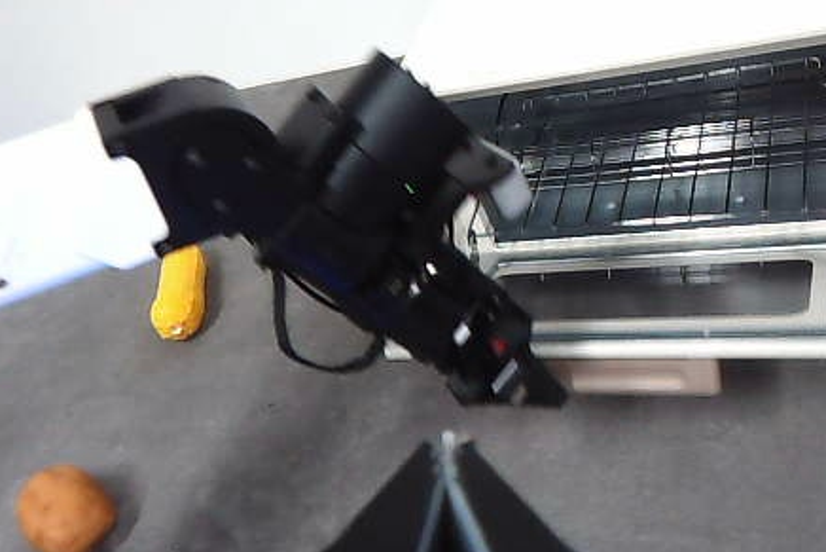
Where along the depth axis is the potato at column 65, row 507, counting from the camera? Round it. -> It's roughly 63 centimeters from the lens.
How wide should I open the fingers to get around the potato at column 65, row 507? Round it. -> Probably around 7 centimeters.
